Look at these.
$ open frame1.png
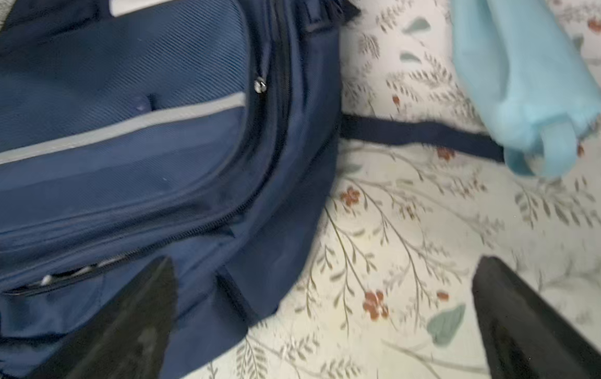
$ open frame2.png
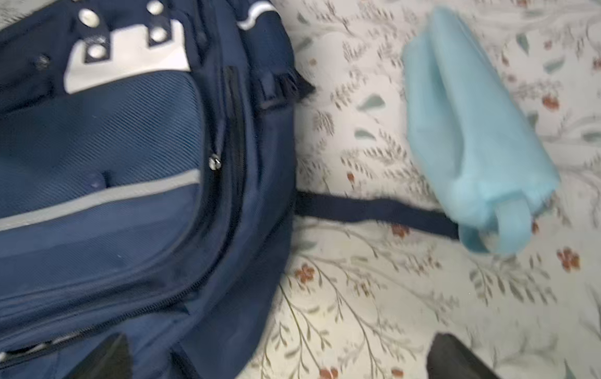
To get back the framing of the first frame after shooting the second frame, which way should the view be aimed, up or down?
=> down
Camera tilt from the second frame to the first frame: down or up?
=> down
